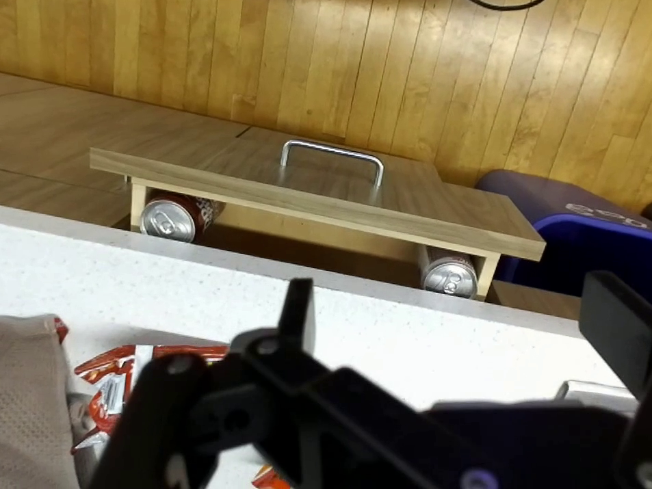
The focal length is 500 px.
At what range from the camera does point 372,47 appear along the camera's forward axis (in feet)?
3.796

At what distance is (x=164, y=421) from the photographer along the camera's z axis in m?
0.094

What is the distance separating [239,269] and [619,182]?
1130mm

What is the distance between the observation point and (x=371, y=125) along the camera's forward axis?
1.219 meters

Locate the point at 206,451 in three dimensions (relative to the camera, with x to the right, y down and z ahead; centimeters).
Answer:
(-2.6, 4.5, 11.1)

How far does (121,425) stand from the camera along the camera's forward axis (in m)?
0.094

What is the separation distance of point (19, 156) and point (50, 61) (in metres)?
0.686

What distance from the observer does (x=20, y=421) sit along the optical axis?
465 millimetres

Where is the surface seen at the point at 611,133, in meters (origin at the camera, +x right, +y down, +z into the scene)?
(0.688, -0.269, 1.175)

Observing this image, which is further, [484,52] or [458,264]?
[484,52]

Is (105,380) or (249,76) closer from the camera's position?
(105,380)

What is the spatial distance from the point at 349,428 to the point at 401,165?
1000mm

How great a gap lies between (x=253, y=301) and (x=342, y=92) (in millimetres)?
859

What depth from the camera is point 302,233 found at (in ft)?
1.941

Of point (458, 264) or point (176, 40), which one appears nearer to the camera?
point (458, 264)

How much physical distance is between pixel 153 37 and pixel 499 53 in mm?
803

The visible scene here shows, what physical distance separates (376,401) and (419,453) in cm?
1.6

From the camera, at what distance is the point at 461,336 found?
0.458 metres

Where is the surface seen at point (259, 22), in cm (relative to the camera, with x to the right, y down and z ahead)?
(-15.1, -51.1, 116.3)

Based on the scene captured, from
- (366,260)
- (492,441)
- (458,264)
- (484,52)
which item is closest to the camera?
(492,441)

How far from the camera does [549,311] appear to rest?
52.4 centimetres

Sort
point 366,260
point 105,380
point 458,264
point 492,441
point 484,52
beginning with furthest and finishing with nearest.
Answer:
1. point 484,52
2. point 366,260
3. point 458,264
4. point 105,380
5. point 492,441

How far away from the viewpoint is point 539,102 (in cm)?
116.5
